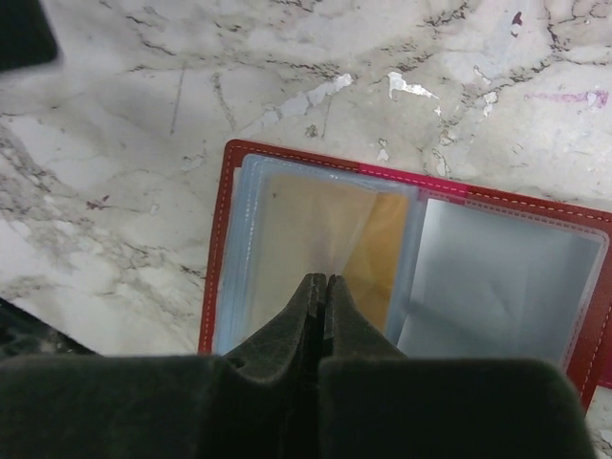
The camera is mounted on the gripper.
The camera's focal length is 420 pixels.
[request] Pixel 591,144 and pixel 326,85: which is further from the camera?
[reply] pixel 326,85
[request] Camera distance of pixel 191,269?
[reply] 19.8 centimeters
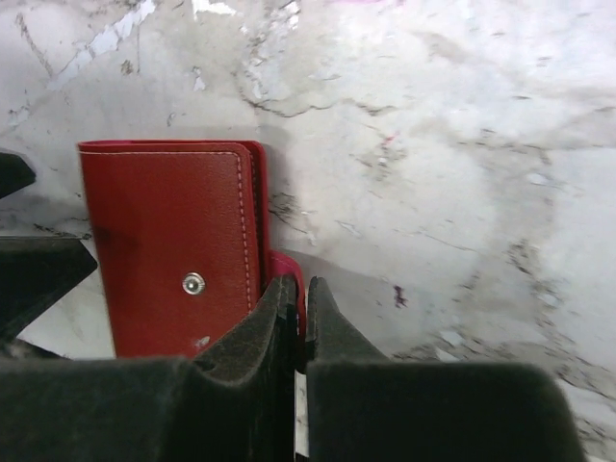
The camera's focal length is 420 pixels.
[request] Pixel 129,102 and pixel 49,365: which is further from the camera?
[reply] pixel 129,102
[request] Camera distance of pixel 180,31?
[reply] 15.5 centimeters
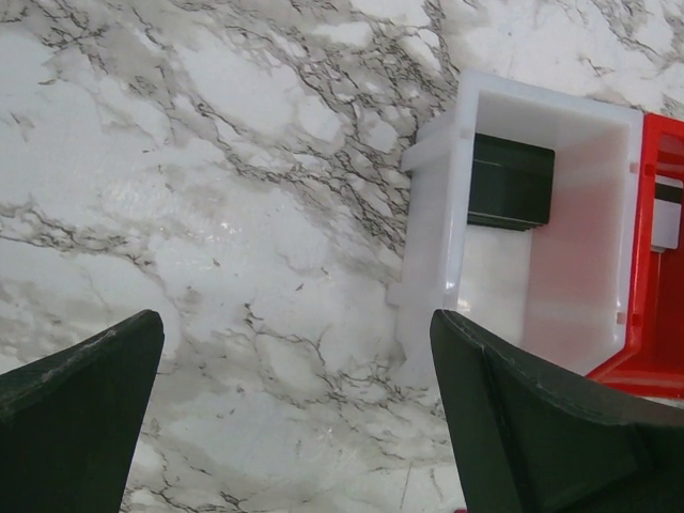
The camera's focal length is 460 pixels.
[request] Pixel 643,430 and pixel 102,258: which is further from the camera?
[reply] pixel 102,258
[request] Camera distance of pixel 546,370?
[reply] 9.6 centimeters
